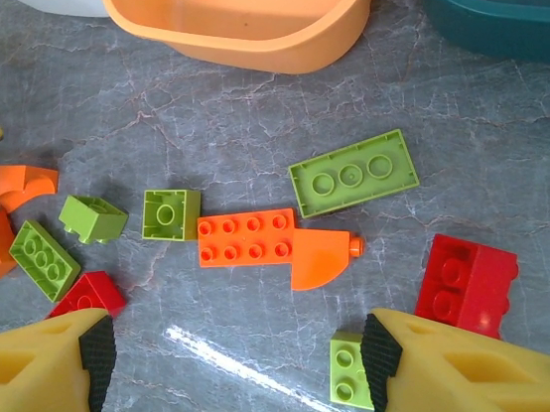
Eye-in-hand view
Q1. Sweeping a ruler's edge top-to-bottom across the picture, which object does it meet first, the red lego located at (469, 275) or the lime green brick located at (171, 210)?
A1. The lime green brick.

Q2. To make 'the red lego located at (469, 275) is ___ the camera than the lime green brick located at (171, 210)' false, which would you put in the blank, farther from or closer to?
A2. Farther from.

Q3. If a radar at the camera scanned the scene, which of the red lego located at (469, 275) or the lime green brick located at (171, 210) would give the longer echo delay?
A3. The lime green brick.

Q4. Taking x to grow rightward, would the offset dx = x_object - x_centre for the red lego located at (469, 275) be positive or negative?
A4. Positive.

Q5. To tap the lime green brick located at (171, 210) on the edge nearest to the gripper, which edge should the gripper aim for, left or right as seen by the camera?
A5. Right.

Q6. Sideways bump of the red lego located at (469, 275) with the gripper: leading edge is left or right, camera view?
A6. Right.

